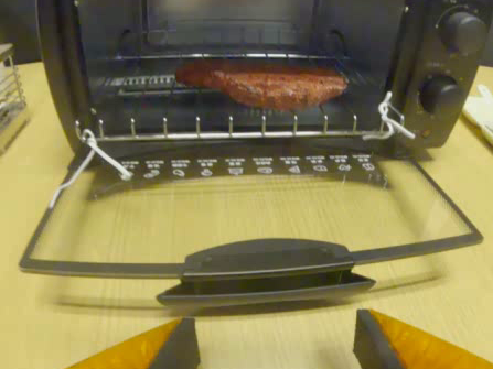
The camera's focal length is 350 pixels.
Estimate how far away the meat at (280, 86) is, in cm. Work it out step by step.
True span ≈ 13.8 cm
Edge pixels: (175, 78), (342, 91)
Span in pixels = √((342 - 175)² + (91 - 78)²) = 168 px
Distance from the camera = focal length × true span / span in pixels = 350 × 13.8 / 168 = 28.8 cm
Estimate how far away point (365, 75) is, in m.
0.323
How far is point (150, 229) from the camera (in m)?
0.252
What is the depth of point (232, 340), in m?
0.180
